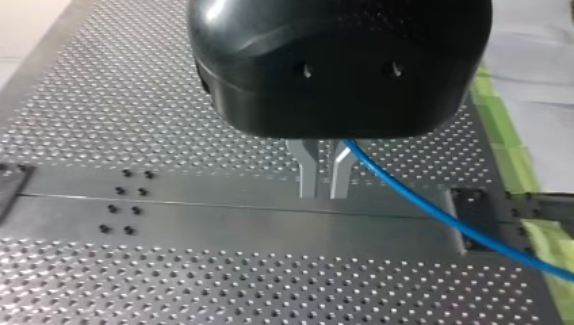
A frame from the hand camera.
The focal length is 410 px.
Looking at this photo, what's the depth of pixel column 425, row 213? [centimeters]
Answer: Roughly 54.8cm.
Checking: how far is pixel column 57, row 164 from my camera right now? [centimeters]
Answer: Roughly 57.3cm.
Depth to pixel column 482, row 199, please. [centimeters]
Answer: Roughly 56.2cm.
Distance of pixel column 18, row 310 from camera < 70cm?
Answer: Yes.
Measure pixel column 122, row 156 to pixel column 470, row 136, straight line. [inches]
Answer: Roughly 20.7in.
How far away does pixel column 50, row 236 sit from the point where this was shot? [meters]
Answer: Roughly 0.500m.
